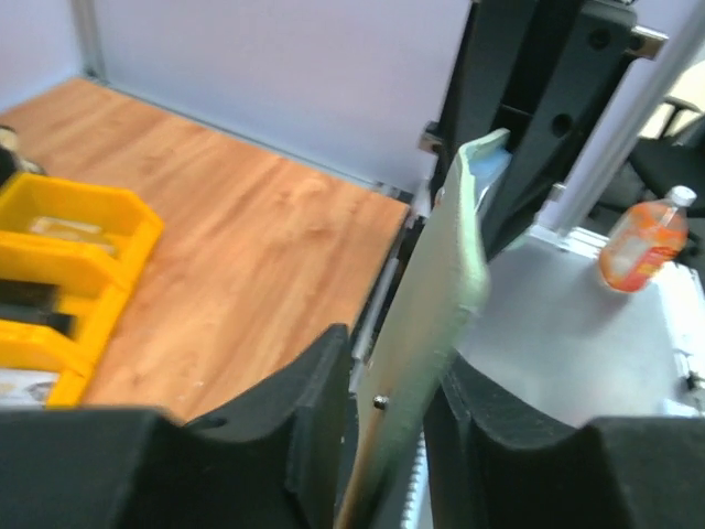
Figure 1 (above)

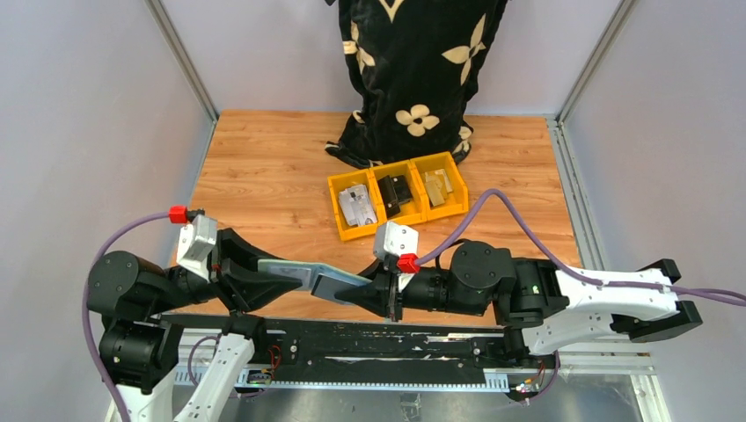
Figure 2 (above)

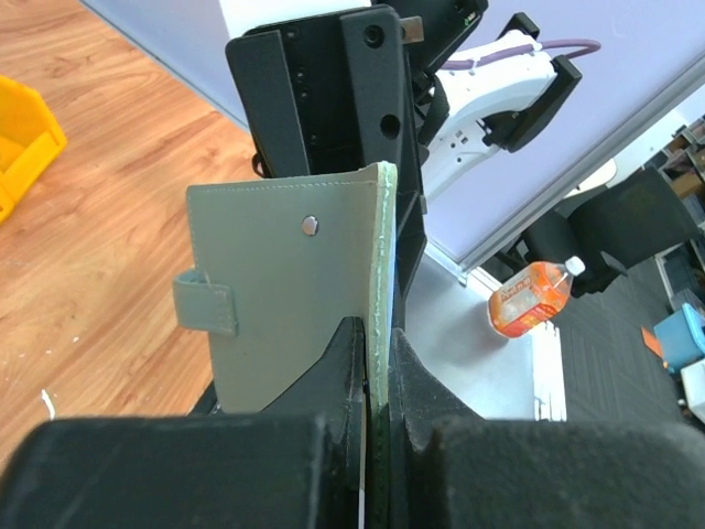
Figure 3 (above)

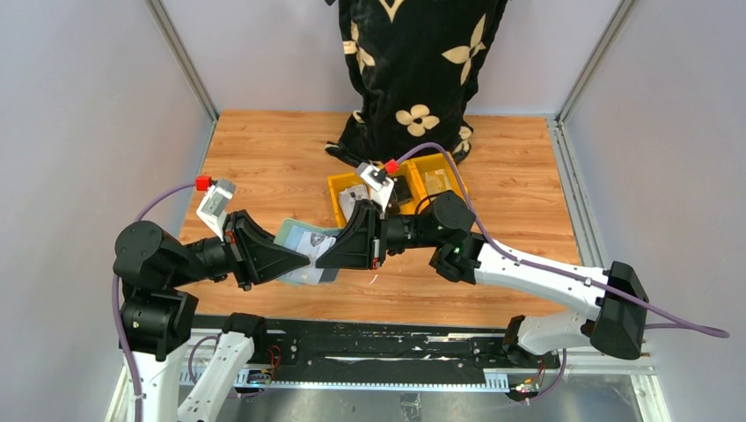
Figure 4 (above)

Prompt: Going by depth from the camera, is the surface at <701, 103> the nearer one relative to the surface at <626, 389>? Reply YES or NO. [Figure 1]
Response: NO

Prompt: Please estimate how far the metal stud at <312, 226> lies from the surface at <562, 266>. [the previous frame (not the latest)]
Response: around 79.6cm

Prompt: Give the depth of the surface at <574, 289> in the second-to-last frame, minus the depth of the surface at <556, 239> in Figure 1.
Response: 149.2cm

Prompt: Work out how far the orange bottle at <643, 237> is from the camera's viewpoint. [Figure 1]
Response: around 74.9cm

